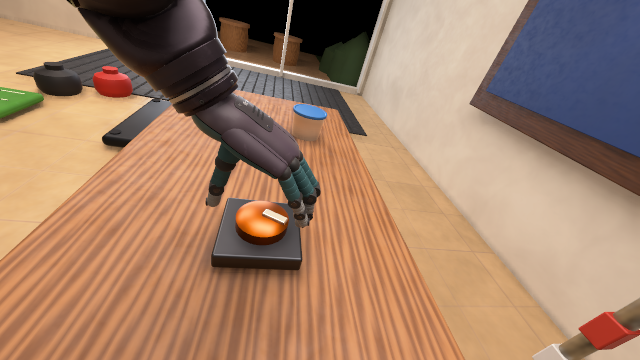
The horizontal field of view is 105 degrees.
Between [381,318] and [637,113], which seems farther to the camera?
[637,113]

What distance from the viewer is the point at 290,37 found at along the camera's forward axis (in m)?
5.05

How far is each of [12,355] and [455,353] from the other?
531 mm

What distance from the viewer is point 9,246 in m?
1.08

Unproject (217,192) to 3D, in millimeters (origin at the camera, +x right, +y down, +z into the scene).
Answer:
(-119, 14, 288)

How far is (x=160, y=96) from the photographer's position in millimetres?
2650

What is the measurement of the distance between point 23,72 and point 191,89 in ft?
11.91

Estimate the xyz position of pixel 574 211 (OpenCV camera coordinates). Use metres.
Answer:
(1.452, 0.180, 1.418)

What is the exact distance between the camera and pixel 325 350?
32.7 centimetres

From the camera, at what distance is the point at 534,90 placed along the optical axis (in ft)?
5.17

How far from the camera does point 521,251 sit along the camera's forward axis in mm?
1669

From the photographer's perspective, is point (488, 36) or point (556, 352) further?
point (488, 36)

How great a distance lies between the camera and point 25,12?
11.920ft

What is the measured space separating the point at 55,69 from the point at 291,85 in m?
2.86

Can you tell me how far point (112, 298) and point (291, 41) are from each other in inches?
220.05

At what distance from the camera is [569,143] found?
1.38 meters

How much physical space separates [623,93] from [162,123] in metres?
1.96

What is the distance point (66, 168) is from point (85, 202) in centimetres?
160.6

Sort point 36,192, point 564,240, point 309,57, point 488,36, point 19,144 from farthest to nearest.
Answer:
point 309,57 → point 488,36 → point 19,144 → point 564,240 → point 36,192

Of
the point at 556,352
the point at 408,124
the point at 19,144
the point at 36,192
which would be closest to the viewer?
the point at 556,352

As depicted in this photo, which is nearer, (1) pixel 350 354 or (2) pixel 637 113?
(1) pixel 350 354

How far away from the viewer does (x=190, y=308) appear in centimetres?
33.0

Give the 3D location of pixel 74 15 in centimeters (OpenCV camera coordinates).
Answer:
(-367.5, -246.2, 371.9)
